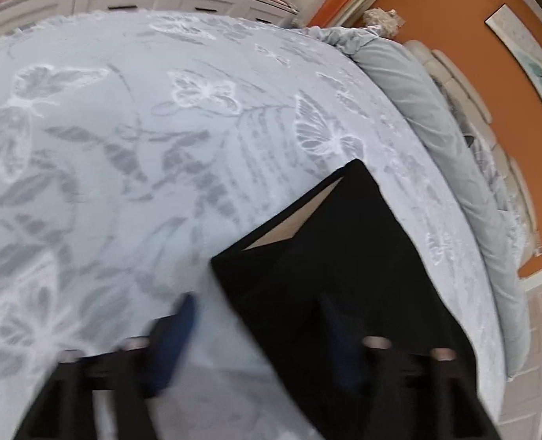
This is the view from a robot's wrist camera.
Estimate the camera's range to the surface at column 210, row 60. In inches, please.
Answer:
8.8 in
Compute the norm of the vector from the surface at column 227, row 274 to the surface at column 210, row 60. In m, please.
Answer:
0.236 m
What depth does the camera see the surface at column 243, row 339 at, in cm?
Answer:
11.7 cm
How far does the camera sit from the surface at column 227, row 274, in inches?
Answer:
4.8 in
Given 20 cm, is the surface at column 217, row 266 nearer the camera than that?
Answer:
Yes
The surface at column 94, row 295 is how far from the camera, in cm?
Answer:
8.6 cm
